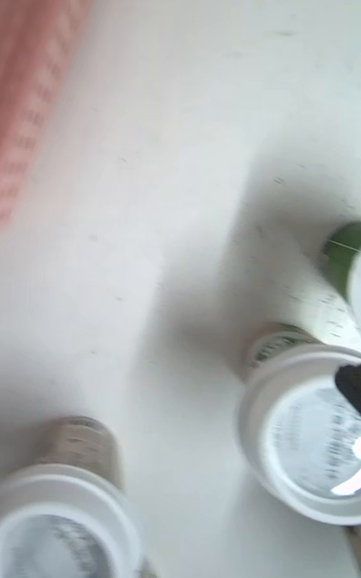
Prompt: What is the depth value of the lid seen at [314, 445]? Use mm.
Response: 228

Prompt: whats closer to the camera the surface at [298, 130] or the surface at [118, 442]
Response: surface at [298, 130]

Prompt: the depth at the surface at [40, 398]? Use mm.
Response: 295

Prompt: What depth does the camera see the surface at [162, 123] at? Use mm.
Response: 254

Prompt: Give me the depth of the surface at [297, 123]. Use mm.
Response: 258

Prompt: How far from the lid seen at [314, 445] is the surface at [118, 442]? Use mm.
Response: 119

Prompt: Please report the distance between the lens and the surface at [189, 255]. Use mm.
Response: 276

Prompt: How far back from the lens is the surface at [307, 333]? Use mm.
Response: 278

